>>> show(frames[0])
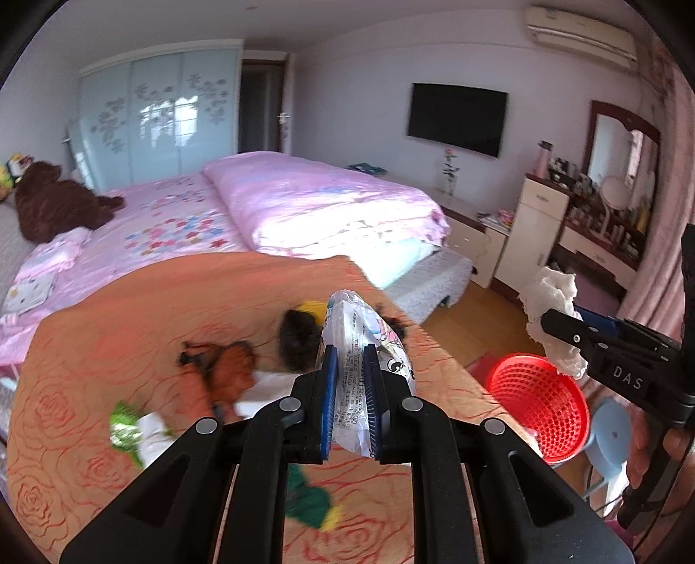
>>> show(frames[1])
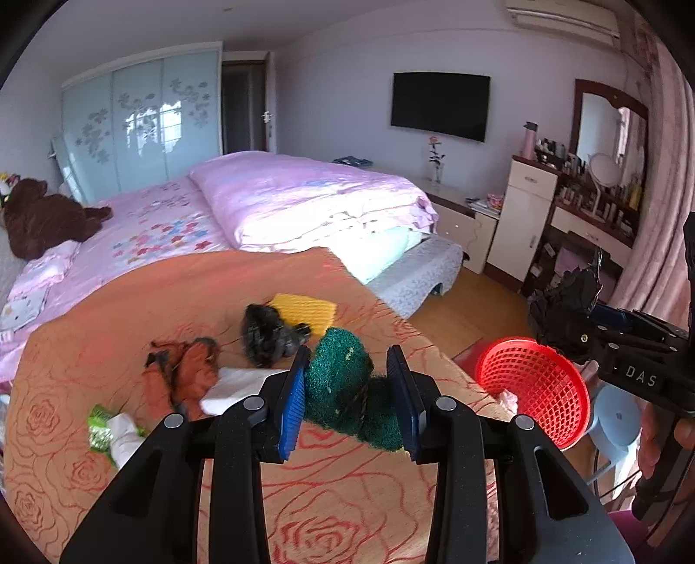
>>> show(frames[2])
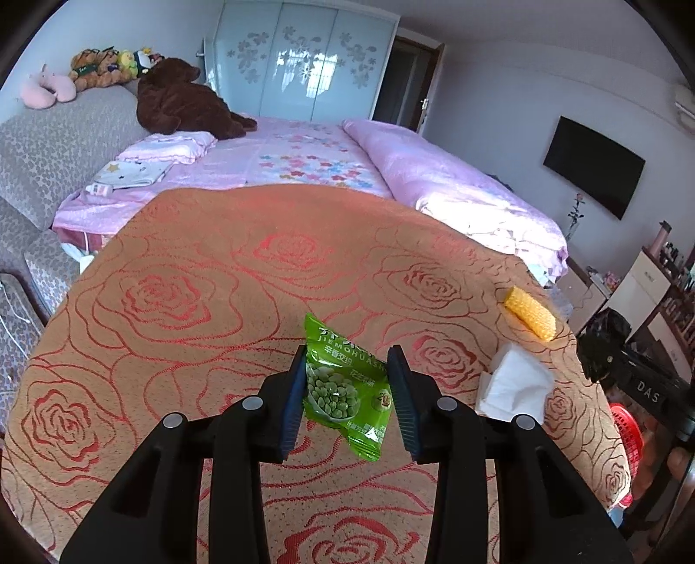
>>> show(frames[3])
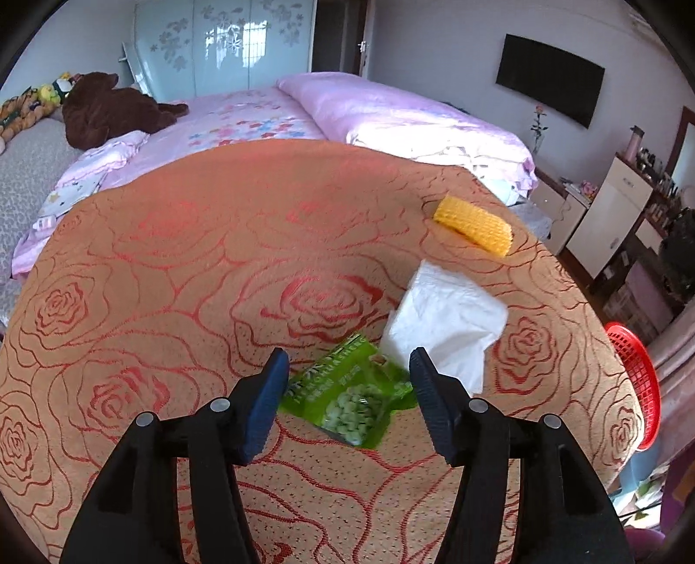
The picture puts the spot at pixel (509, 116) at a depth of 61.8 inches.
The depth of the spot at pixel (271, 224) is 8.2 inches.
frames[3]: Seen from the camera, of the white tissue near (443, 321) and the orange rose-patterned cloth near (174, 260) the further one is the orange rose-patterned cloth.
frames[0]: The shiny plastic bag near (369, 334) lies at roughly 4.9 inches from the camera.
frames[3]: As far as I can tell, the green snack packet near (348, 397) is 4.2 inches from the camera.
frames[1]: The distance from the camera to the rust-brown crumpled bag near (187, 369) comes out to 7.0 inches.
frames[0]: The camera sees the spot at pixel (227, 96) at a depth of 100.4 inches.
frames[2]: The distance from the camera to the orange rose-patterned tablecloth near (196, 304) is 7.1 inches.
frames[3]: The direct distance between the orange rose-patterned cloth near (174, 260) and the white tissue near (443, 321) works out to 7.4 inches.
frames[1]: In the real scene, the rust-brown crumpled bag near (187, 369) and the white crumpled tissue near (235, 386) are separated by 1.7 inches, point to point.
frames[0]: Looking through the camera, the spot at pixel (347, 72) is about 94.6 inches away.
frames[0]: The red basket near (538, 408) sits 14.5 inches from the camera.
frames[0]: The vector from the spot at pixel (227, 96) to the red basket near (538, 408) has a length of 156.5 inches.
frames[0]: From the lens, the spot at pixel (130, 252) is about 27.9 inches away.
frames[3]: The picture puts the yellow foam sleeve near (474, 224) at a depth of 8.6 inches.
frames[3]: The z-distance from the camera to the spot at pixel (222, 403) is 2.9 inches.
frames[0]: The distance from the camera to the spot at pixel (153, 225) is 35.6 inches.
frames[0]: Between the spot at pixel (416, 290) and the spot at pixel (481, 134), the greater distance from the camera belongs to the spot at pixel (481, 134).
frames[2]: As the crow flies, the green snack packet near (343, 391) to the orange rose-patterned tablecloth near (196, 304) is 5.5 inches.
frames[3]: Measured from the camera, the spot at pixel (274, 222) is 8.3 inches away.
